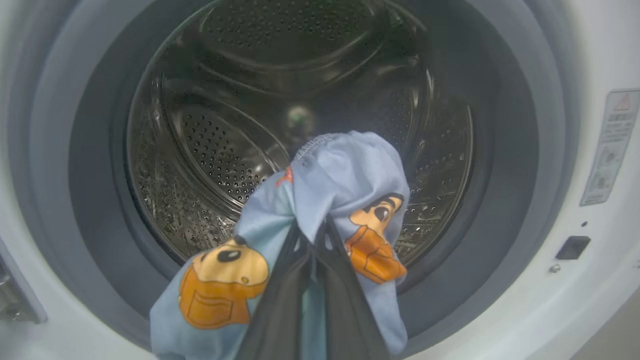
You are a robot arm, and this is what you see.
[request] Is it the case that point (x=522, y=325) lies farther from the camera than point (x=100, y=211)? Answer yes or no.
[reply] Yes
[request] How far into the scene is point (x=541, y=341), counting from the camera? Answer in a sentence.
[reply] It's roughly 0.192 meters from the lens.
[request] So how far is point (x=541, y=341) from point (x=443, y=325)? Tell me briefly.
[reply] Roughly 0.090 meters in a straight line.
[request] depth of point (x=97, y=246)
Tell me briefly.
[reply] About 0.150 meters.
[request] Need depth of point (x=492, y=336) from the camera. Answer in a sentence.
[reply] I'd estimate 0.190 meters.
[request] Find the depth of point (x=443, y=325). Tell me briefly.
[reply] Depth: 0.188 meters.
